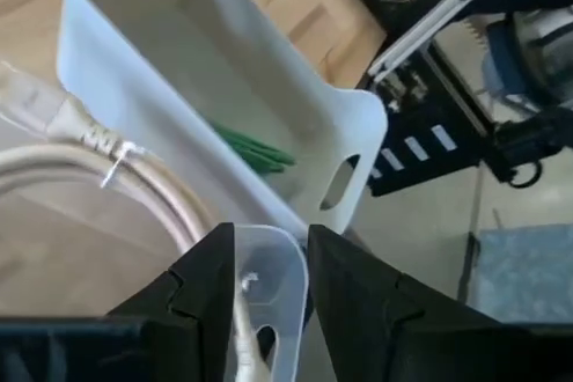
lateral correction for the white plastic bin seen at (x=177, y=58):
Left: 5 centimetres.
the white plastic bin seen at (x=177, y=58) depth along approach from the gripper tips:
20 centimetres.
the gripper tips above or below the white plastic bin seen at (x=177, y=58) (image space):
Below.
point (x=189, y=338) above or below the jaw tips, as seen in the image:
Below.
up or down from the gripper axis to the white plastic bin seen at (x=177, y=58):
Up.
